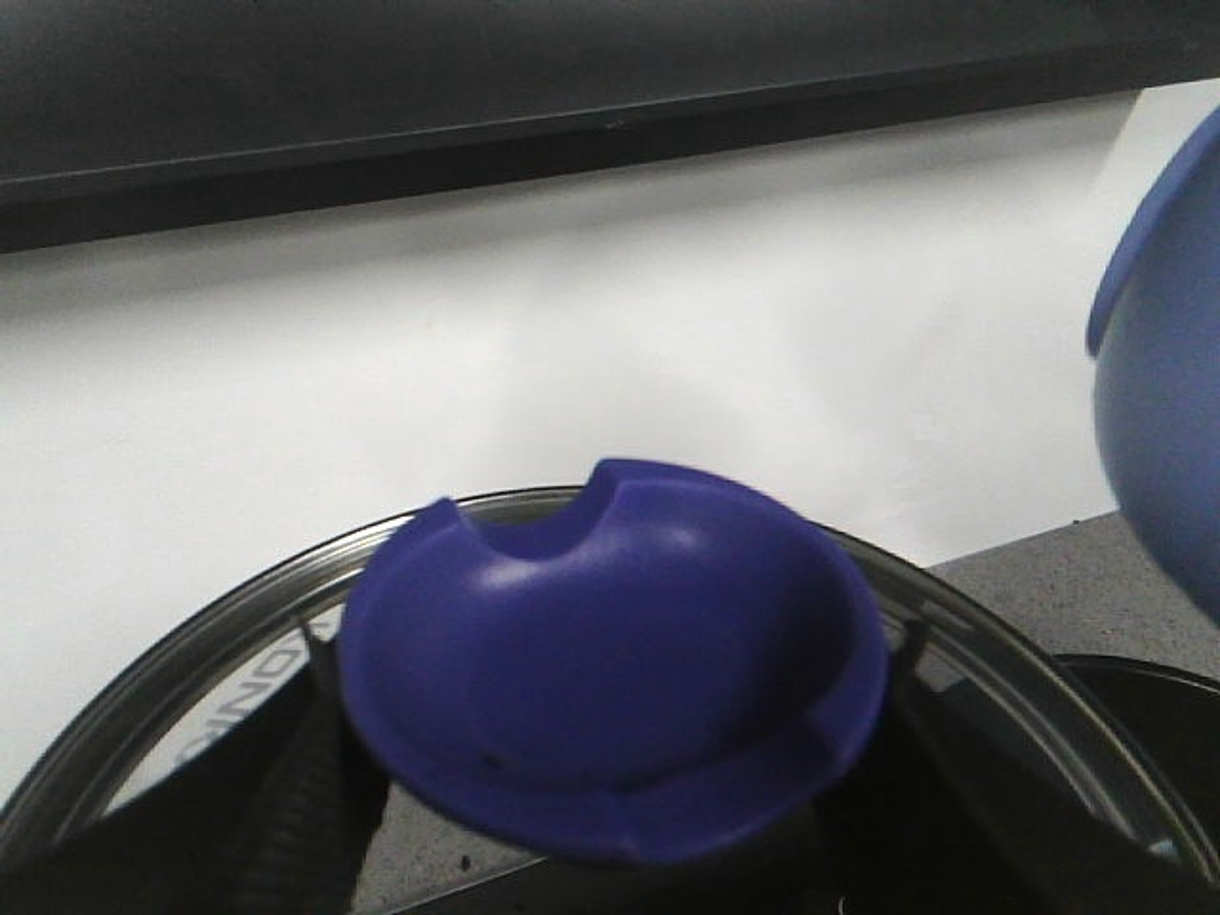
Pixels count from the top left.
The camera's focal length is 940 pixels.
Query: how wide would u say the deep blue cupped knob is
Reply in plain English.
Result: It's about 5.4 centimetres across.
Query: Determine whether the deep blue cupped knob or the lighter blue bowl is closer to the camera. Reply in plain English.
Result: It looks like the deep blue cupped knob is nearer.
